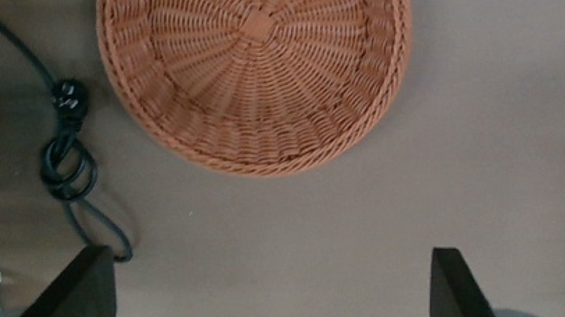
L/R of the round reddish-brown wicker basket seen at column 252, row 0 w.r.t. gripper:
Left
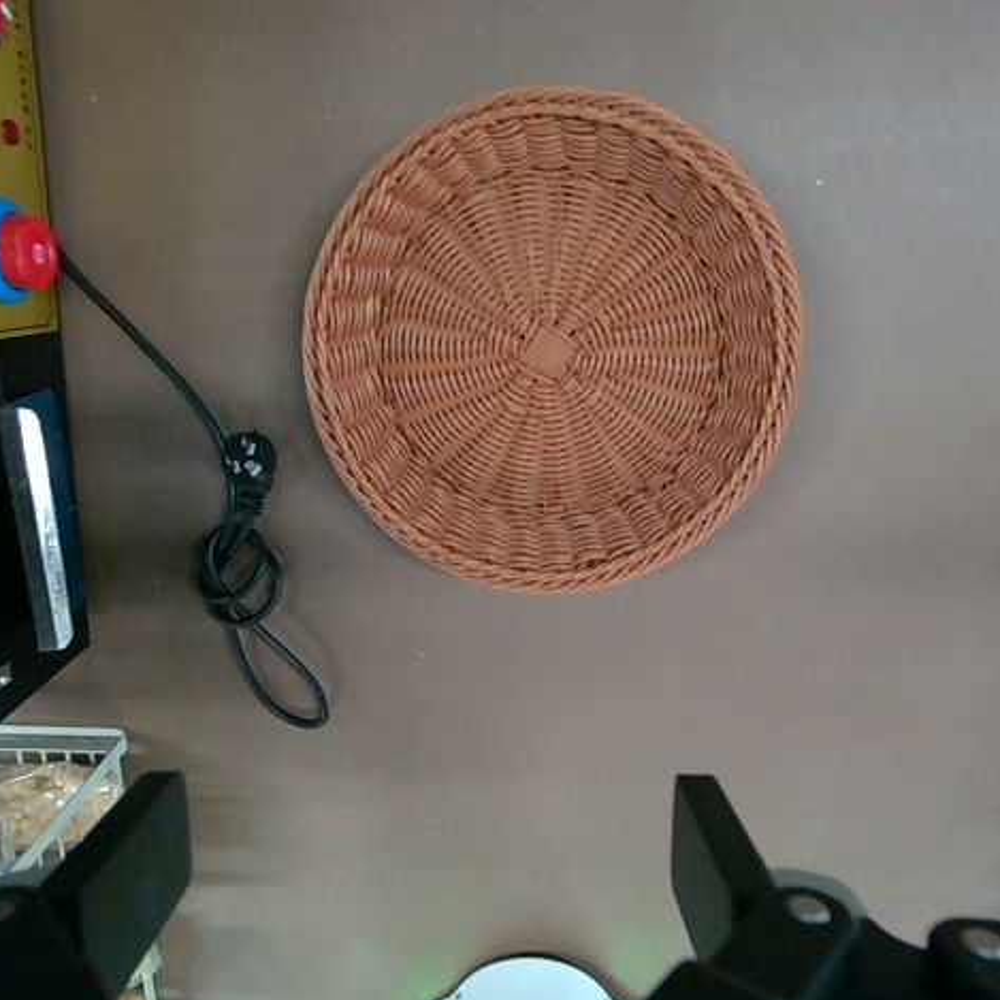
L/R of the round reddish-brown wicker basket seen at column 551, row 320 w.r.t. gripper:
Right
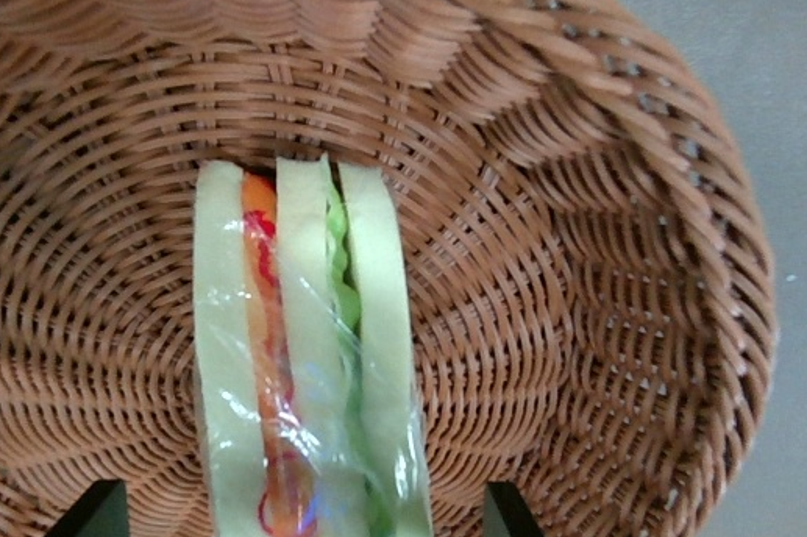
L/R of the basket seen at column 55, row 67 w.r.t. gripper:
Left
